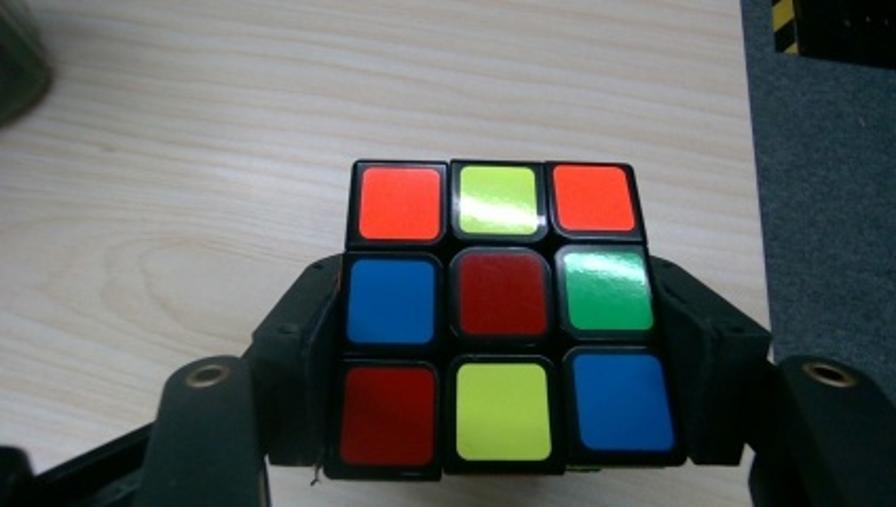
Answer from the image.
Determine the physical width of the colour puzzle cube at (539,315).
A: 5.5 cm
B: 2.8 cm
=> A
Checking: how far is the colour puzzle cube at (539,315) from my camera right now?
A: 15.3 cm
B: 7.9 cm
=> B
